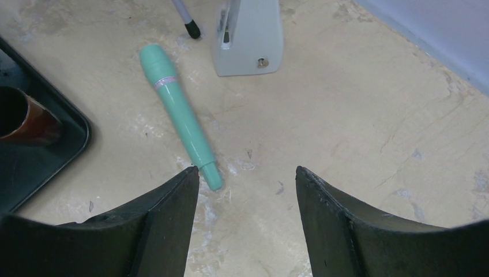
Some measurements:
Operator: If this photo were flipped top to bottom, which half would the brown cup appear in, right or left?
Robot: Left
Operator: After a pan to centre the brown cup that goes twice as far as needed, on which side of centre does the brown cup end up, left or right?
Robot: Right
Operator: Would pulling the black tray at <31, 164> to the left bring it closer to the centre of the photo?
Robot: No
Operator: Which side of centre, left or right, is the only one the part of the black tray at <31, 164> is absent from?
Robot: Right
